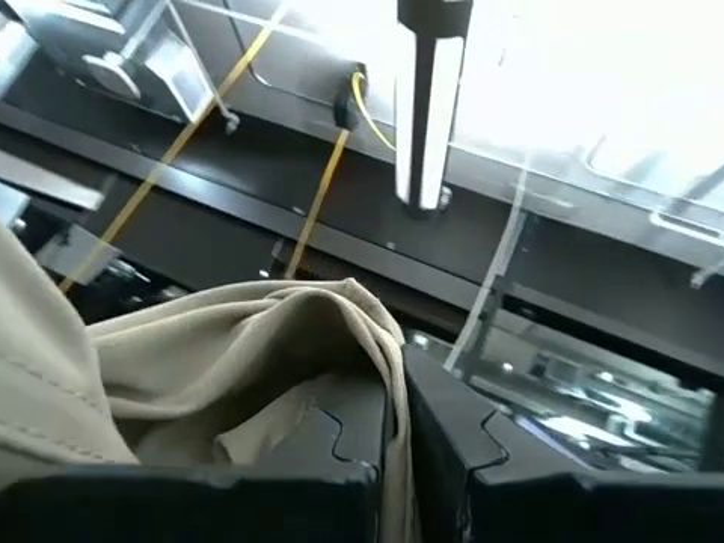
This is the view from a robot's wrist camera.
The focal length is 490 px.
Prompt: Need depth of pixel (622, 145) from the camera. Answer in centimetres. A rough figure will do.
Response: Roughly 267 cm.

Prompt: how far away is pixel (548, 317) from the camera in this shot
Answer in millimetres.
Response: Estimated at 3351 mm.

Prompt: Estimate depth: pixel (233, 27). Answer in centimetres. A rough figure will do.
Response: About 288 cm from the camera.

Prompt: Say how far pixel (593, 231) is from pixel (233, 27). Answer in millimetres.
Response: About 2693 mm.

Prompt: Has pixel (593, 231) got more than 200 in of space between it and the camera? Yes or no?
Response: no

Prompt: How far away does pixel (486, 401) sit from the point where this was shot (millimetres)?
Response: Approximately 74 mm.

